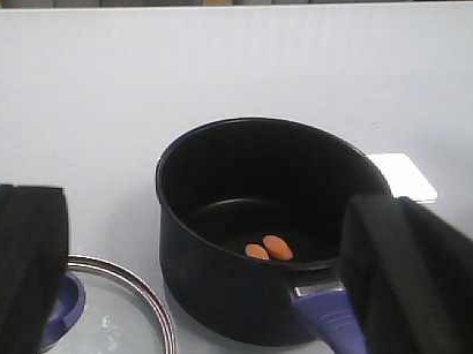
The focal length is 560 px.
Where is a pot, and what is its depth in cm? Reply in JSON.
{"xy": [238, 181], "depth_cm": 49.7}
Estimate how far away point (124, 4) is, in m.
1.381
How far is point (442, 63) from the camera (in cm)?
81.0
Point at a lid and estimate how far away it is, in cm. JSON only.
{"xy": [118, 352], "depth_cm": 38.0}
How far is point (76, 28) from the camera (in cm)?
84.5
